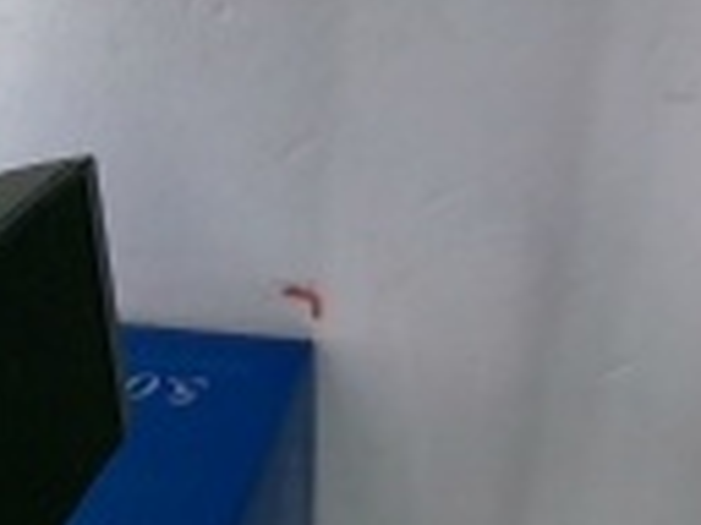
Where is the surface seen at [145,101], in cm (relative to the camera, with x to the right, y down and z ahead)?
(-4.5, -3.7, 28.1)

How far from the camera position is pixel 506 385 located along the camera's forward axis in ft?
0.967

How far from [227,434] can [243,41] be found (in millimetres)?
86

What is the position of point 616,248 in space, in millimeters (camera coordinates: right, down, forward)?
(63, -3, 275)

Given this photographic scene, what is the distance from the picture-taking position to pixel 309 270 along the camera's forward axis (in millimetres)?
291

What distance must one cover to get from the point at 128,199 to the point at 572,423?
12.0 cm

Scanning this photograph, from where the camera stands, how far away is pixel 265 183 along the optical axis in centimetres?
28.4

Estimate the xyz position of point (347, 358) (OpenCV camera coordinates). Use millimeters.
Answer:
(1, 23, 299)

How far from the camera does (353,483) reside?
31.4cm

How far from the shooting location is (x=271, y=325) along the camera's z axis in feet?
0.979

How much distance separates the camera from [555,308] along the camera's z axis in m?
0.284

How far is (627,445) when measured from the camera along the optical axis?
0.296 metres

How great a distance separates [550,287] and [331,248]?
0.173ft

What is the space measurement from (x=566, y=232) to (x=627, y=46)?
0.047m

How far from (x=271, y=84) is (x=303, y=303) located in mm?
54

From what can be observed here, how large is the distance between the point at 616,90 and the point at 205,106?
3.67 inches

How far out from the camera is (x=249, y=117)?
27.8cm

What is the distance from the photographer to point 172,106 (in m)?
0.280
